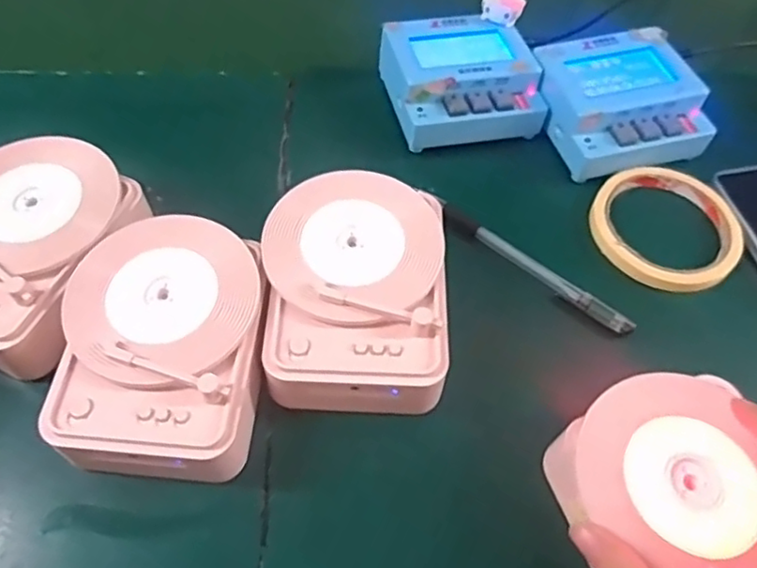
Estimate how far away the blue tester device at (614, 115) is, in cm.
46.1
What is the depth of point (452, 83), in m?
0.45
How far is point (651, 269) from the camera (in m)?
0.41
